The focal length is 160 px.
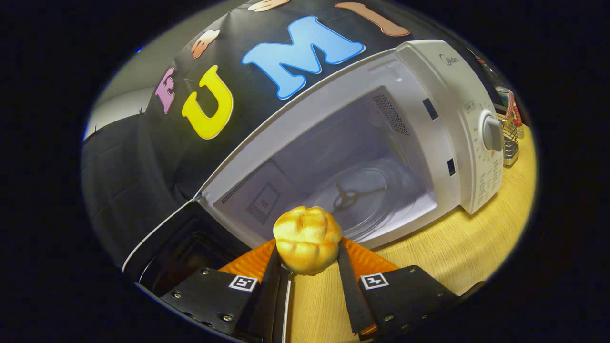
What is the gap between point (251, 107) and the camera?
1.465 ft

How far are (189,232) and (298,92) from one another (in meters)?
0.461

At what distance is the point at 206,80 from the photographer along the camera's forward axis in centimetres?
40.6

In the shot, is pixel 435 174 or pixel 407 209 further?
pixel 407 209

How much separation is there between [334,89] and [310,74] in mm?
359

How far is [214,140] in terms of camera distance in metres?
0.533

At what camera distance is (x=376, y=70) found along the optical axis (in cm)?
9.1

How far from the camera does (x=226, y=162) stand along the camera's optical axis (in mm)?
160

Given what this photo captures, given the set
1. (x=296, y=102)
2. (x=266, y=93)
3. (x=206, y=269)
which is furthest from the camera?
(x=266, y=93)

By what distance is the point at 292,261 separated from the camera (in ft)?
0.355

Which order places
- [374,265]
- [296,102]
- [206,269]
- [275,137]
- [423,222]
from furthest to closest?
[423,222] > [275,137] > [296,102] > [374,265] > [206,269]

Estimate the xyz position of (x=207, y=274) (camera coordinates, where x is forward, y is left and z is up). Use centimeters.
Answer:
(5.8, 5.9, -6.4)

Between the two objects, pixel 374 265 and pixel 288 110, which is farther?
pixel 288 110

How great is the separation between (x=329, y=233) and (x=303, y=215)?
2.9 centimetres

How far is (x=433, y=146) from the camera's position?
0.409 ft

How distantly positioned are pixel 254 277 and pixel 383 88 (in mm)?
196

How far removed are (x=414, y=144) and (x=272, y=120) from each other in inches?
6.08

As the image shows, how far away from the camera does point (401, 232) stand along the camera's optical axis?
0.186m

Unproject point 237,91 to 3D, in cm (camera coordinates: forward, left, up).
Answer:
(42.2, 25.2, 34.4)

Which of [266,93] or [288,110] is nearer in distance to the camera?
[288,110]

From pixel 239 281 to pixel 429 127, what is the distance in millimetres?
208

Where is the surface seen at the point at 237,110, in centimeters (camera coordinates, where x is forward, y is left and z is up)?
(45.7, 25.1, 27.1)

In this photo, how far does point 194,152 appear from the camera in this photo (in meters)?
0.576
